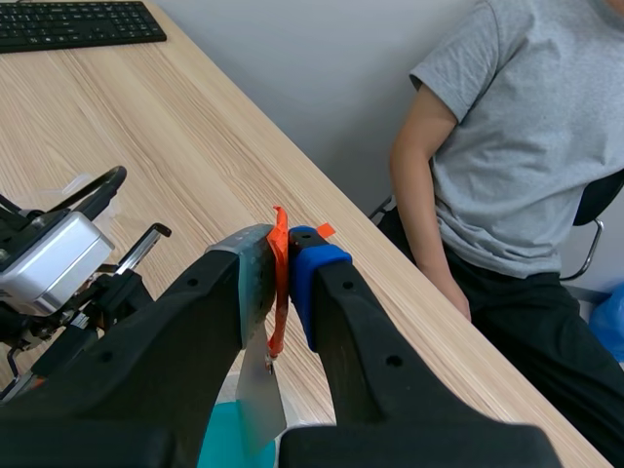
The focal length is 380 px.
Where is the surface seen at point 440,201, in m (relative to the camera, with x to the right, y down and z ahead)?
(0.258, -0.065, 0.804)

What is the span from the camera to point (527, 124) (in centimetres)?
69.9

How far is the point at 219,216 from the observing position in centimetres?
49.7

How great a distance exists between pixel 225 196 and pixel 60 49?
1.274 feet

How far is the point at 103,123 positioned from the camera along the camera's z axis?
53.8cm

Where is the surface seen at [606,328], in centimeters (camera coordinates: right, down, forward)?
(119.2, 39.6, 155.1)

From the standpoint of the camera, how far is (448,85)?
0.726m

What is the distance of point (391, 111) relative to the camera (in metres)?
0.959

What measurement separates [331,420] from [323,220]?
26.0 centimetres

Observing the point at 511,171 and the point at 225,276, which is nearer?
the point at 225,276

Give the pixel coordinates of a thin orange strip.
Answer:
(279,311)

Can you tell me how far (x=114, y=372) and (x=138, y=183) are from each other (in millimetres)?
483

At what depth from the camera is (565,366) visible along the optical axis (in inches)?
26.26

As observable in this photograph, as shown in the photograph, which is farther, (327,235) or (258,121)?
(258,121)

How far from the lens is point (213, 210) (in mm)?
501

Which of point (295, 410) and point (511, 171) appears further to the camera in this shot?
point (511, 171)

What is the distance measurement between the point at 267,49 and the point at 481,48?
0.444m

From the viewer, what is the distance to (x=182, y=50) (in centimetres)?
70.0
